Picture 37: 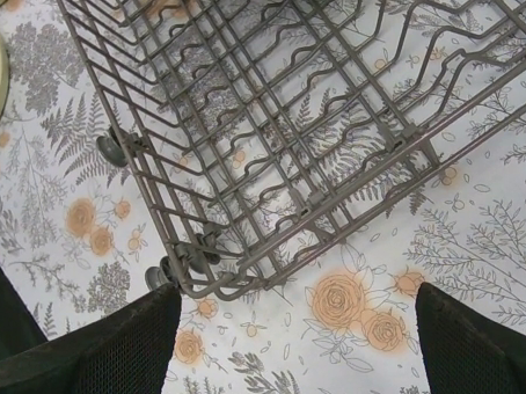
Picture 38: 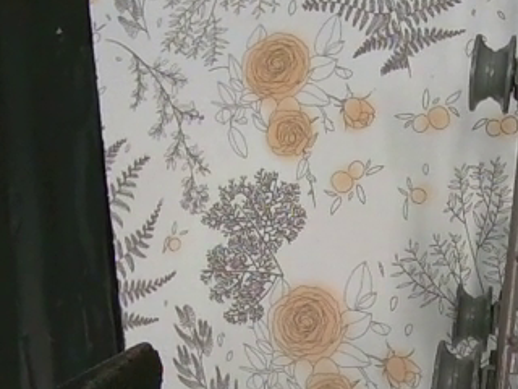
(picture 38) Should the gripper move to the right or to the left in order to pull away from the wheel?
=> Left.
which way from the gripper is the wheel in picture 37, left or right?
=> Left.
